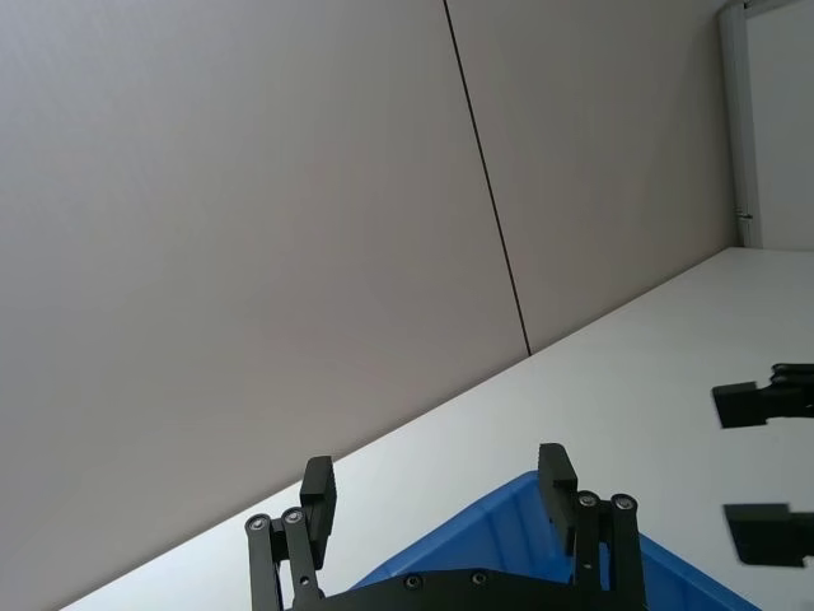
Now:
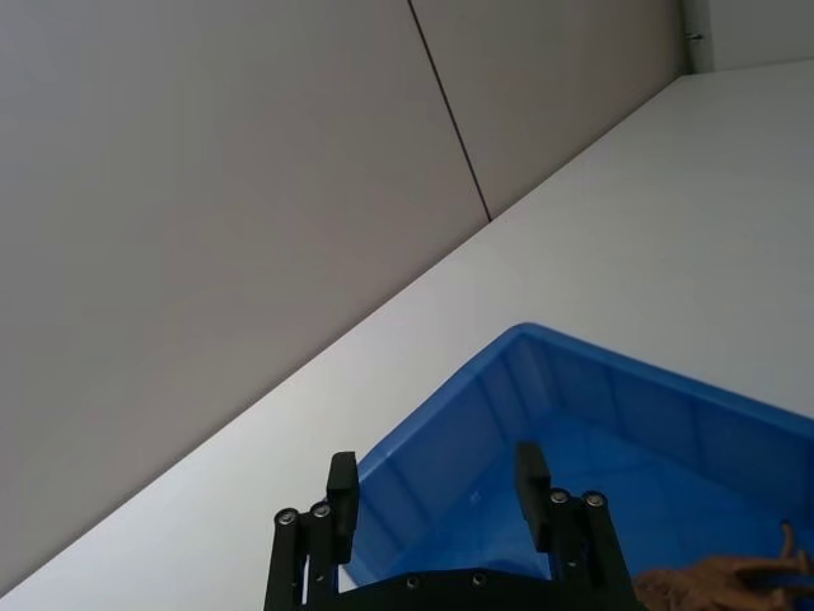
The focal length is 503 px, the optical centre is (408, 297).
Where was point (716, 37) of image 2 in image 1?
[764, 220]
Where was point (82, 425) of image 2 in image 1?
[125, 482]
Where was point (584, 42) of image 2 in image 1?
[637, 208]
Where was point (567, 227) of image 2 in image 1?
[600, 376]
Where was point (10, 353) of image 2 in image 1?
[88, 406]
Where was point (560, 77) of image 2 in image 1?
[611, 235]
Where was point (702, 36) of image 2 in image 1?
[752, 216]
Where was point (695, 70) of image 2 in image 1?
[743, 244]
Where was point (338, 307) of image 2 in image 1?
[373, 413]
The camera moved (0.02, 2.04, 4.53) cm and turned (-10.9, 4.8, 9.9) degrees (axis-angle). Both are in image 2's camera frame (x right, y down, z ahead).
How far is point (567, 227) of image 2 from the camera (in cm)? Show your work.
In image 1: (600, 376)
Lens distortion: small
With the camera's turn undone = (600, 376) rotated by (10.9, -4.8, -9.9) degrees = (554, 250)
Disparity in y = 250 - 227 = 23 px
Pixels from centre = 250 - 297 = -47 px
Depth = (focal length × move down - pixels from centre × move ahead) / disparity = (503 × 2.04 - (-47) × 4.53) / 23 = (1026.12 - (-212.91)) / 23 = 1239.03 / 23 = 53.9 cm
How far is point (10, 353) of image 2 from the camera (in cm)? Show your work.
In image 1: (88, 406)
Lens distortion: small
With the camera's turn undone = (88, 406) rotated by (10.9, -4.8, -9.9) degrees = (54, 370)
Disparity in x = 54 - 10 = 44 px
Pixels from centre = 54 - 408 = -354 px
Depth = (focal length × move right - pixels from centre × move ahead) / disparity = (503 × 0.02 - (-354) × 4.53) / 44 = (10.06 - (-1603.62)) / 44 = 1613.68 / 44 = 36.7 cm
